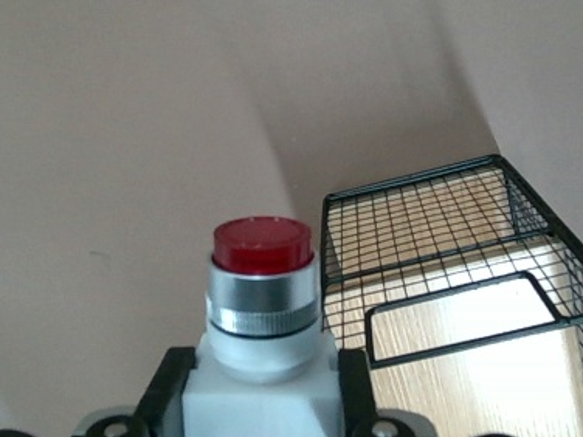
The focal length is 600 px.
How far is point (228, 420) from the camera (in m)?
0.137
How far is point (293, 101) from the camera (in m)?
0.509
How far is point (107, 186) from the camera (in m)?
0.544
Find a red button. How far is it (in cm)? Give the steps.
Pixel: (255, 247)
Edge pixels: (214, 246), (310, 246)
Span in the image = 310 - 214 = 96 px
True span ≈ 2.2 cm
Depth = focal length * true span / span in the image = 600 * 2.2 / 96 = 13.8 cm
